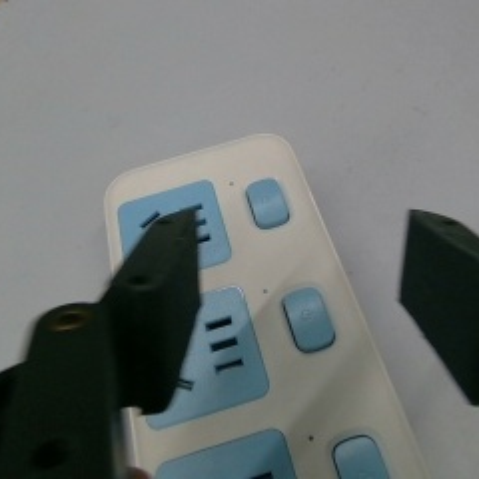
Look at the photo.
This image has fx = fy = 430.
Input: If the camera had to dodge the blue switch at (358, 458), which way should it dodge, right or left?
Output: left
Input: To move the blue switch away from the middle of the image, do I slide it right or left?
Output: right
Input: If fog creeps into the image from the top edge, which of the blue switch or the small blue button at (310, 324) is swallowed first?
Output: the small blue button
